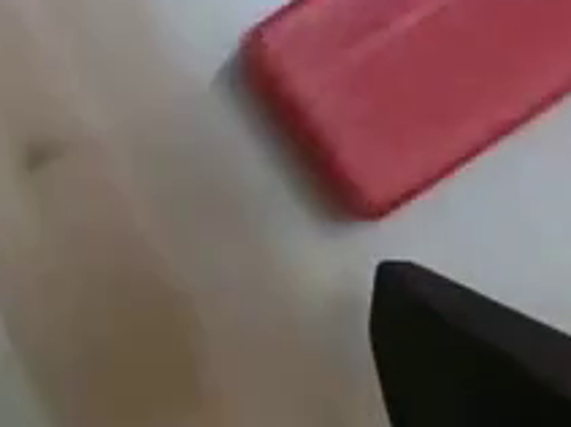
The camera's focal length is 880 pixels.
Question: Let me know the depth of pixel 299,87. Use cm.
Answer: roughly 12 cm

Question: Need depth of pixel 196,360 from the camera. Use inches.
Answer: roughly 5 in

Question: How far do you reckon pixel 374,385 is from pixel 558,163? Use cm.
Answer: roughly 4 cm

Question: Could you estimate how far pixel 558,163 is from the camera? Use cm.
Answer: roughly 13 cm

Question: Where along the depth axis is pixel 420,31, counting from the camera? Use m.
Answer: roughly 0.12 m

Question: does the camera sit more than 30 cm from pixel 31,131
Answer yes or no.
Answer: no

